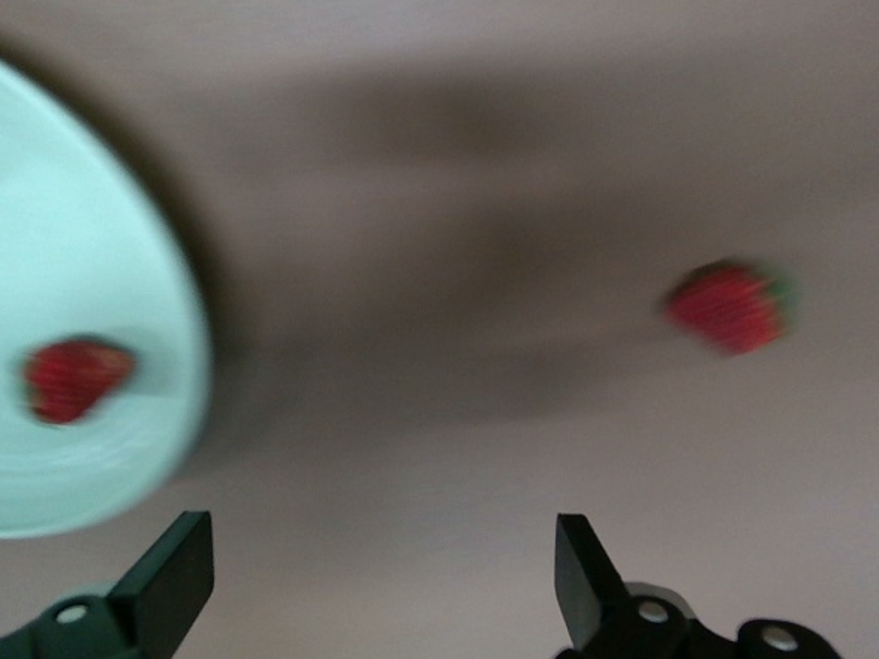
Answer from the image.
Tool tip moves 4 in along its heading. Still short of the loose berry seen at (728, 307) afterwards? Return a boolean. False
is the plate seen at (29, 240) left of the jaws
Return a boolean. True
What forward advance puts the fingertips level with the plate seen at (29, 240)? Roughly 4.2 cm.
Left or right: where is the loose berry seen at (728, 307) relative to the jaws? Right.
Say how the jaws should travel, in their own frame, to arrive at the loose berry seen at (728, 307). 11.9 cm to the right / 5.8 cm up / 4.7 cm forward.
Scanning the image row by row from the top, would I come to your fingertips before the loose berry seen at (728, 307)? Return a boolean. False.
